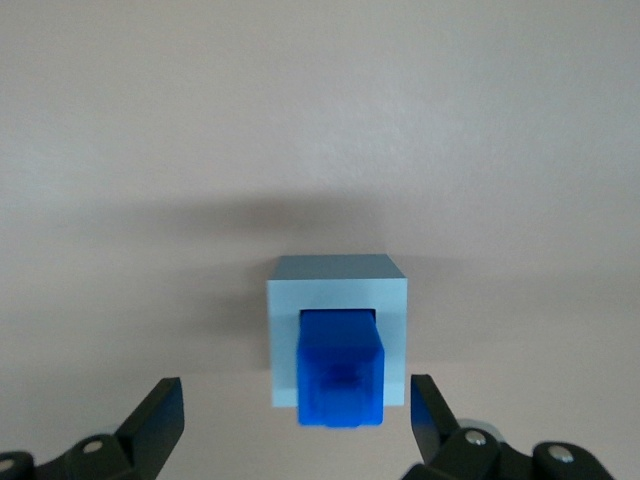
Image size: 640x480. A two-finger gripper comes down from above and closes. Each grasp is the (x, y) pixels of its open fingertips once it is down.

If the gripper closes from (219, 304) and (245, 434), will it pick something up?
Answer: No

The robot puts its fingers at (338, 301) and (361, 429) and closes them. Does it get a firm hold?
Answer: Yes

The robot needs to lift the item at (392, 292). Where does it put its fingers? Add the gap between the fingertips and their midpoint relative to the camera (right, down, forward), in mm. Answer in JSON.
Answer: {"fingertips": [[266, 349], [392, 421]], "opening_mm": 88, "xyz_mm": [4, 86, 227]}

